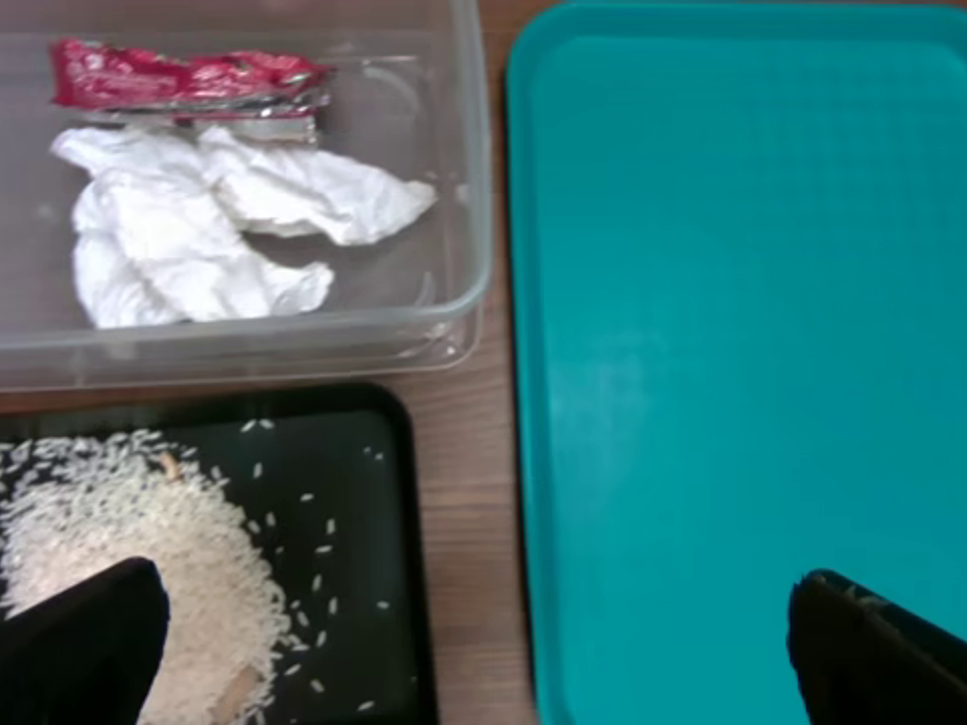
Query: How far left/right must the TCP travel to sit in line with the black tray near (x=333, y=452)? Give it in cm. Just the number. Use signs: + is right.
Result: -7.4
Query: how much the gripper must go left-right, up-down and front-back for touching the red wrapper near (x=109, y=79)? Give it in cm. Just the number. Count right and down and forward as positive.
Result: [-17.4, -5.8, 26.0]
Query: Is the white tissue near (x=293, y=190) beyond where the jaws end up after a 49 centimeters advance along their pointing direction?
Result: no
Query: how far till the fingertips are even with the black tray
Give it in cm. Just the number.
Result: 20.4
Query: Relative to the gripper's current aim, how far over and up or down is the white tissue near (x=293, y=190)? Give it in cm. Just the number. Count right and down as positive.
Result: [-8.7, -1.1]
